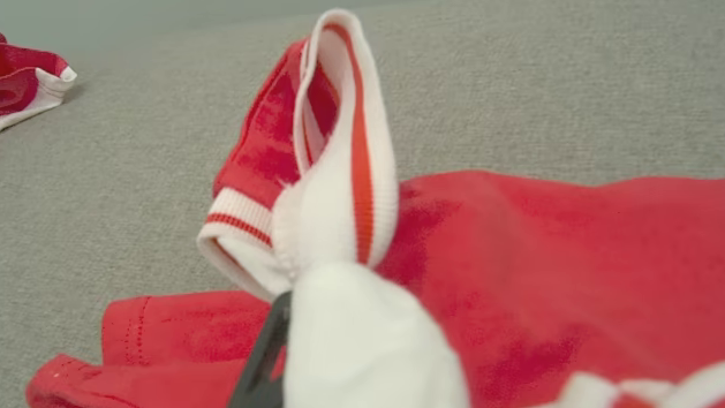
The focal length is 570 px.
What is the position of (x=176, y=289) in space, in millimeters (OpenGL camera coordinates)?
(-80, -37, -237)

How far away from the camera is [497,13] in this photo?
355 mm

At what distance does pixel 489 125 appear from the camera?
0.864 ft

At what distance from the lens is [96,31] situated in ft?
2.951

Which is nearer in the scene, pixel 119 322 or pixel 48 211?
pixel 119 322

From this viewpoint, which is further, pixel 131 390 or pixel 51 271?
pixel 51 271

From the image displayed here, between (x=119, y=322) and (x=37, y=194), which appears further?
(x=37, y=194)

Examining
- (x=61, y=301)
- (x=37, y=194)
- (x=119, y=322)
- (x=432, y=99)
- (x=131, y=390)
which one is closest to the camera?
(x=131, y=390)

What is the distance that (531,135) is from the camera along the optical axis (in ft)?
0.827

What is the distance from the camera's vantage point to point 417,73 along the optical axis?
312 millimetres

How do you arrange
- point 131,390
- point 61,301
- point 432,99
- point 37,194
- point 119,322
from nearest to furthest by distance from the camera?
point 131,390, point 119,322, point 61,301, point 432,99, point 37,194

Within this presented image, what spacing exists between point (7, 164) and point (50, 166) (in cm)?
4.7

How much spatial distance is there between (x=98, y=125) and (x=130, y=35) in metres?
0.592

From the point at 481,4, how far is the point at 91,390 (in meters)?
0.317

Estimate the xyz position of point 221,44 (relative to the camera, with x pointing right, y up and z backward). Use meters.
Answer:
(-0.103, 0.116, -0.419)

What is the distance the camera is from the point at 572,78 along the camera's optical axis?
27.6cm

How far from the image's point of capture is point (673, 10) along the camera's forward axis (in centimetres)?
30.6

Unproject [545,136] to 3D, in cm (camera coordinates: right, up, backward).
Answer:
(7.5, 2.7, -25.0)

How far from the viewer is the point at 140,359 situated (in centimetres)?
19.3

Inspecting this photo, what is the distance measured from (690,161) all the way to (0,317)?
30.6cm

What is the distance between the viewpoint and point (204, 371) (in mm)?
180

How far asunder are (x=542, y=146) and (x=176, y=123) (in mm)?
208

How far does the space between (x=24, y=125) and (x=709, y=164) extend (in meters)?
0.416
